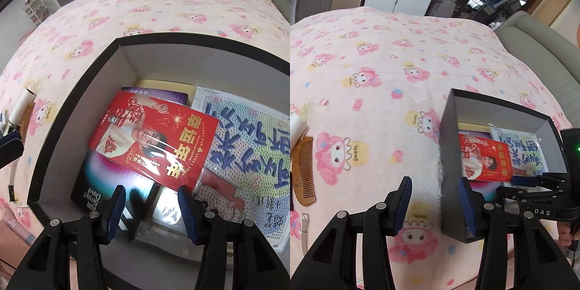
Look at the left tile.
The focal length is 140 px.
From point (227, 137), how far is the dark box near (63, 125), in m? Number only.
0.185
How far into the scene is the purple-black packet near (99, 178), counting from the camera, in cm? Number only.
15.4
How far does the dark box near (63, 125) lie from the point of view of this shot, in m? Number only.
0.139
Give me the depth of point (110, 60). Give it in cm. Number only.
16.1
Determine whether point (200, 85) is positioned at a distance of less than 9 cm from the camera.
no
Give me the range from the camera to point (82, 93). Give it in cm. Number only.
14.9
